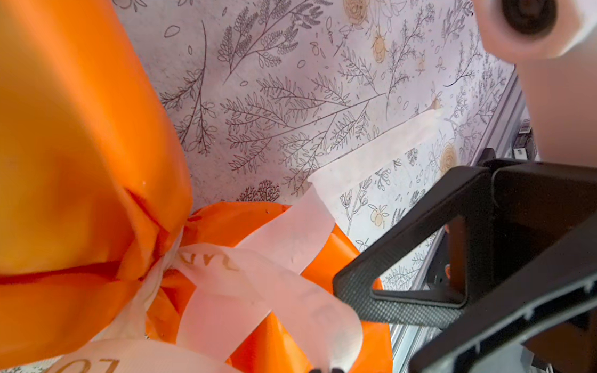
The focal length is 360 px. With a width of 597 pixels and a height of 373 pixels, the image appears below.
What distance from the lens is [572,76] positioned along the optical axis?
109 mm

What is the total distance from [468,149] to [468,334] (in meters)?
0.39

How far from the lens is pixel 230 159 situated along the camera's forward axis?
207 millimetres

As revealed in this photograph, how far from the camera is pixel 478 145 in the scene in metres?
0.44

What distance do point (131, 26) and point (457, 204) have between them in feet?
0.53

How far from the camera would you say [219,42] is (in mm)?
197

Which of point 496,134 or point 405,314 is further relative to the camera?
point 496,134

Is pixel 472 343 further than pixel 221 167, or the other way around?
pixel 221 167

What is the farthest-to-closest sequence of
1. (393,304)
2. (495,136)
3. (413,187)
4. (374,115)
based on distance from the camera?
(495,136) → (413,187) → (374,115) → (393,304)

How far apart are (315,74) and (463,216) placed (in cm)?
14.5

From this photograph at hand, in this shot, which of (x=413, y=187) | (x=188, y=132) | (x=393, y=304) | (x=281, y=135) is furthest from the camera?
(x=413, y=187)

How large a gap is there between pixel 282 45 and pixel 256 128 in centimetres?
5.3

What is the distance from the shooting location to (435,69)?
0.35 m

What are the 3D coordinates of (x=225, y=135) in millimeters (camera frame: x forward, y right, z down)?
(204, -40, -27)

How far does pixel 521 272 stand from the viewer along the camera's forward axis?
0.287 feet

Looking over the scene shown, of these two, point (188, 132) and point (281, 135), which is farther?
point (281, 135)

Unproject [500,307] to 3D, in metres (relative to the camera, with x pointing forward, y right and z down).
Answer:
(0.082, 0.049, 0.027)

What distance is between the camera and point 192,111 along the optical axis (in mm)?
190

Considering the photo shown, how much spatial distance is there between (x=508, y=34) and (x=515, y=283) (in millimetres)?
79

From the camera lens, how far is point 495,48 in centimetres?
12.2

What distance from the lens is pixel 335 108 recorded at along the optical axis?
260mm

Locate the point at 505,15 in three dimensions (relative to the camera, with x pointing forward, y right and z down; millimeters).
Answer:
(115, 70, -54)

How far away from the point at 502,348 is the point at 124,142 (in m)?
0.10
